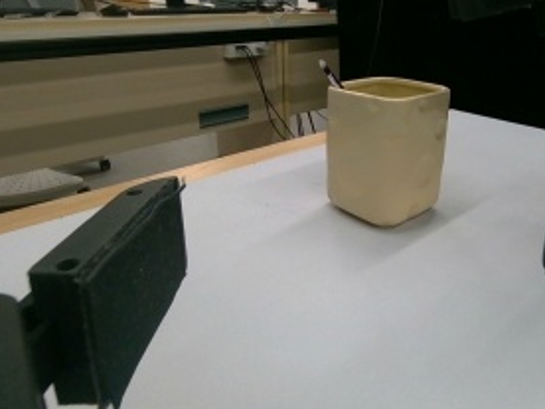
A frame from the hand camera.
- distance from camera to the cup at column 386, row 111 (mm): 313
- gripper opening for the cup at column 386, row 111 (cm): 9.7
